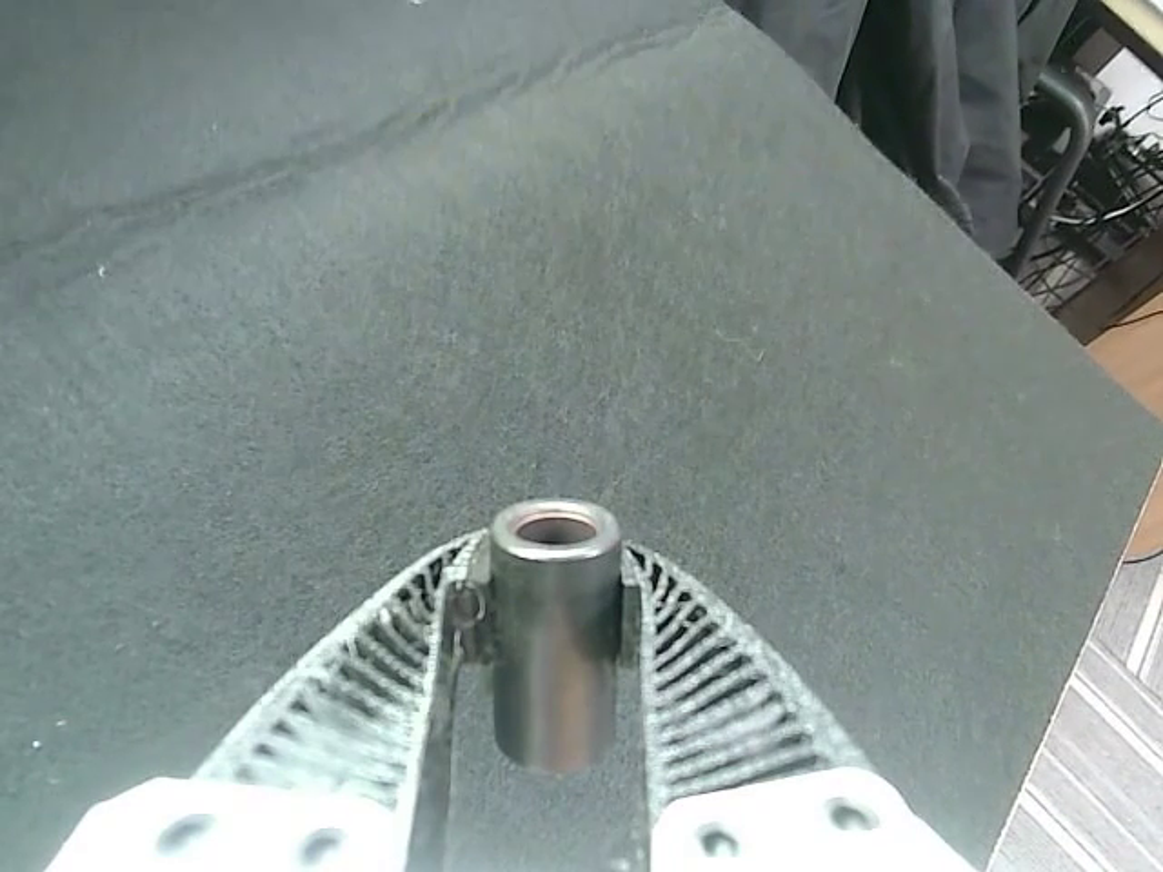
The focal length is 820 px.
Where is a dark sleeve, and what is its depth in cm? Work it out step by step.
Location: (555, 636)
Endpoints: (534, 768), (542, 499)
Apparent span = sqrt((542 - 534)**2 + (768 - 499)**2) = 269 px
Physical span ~ 4.0 cm
Depth = focal length * physical span / apparent span = 820 * 4.0 / 269 = 12.2 cm
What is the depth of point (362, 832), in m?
0.07
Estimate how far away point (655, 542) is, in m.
0.26
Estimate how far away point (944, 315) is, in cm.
36.8
